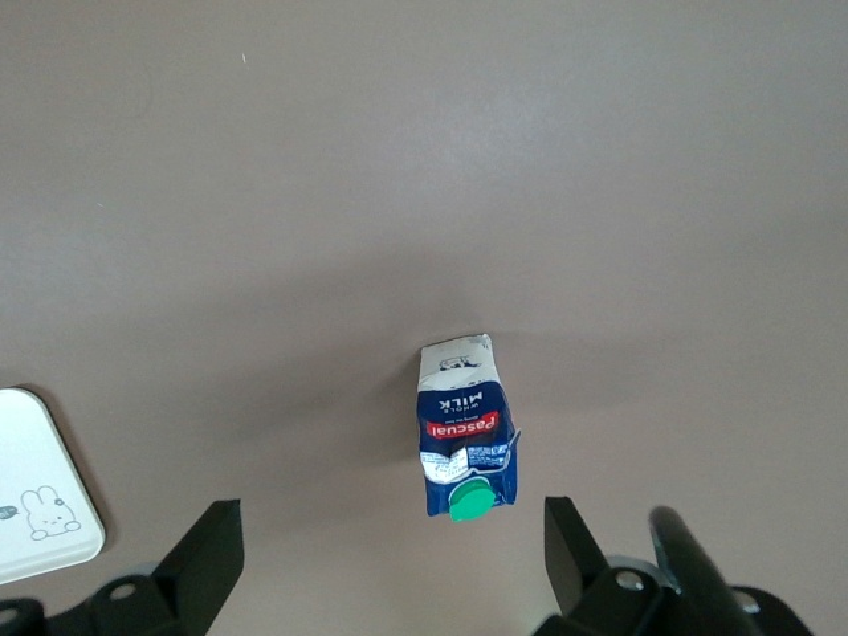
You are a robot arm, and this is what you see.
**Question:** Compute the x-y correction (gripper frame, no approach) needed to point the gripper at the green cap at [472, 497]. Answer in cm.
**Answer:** 4.5 cm to the right, 9.0 cm down

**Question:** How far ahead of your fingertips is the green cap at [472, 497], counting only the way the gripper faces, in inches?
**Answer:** approx. 7.5 in

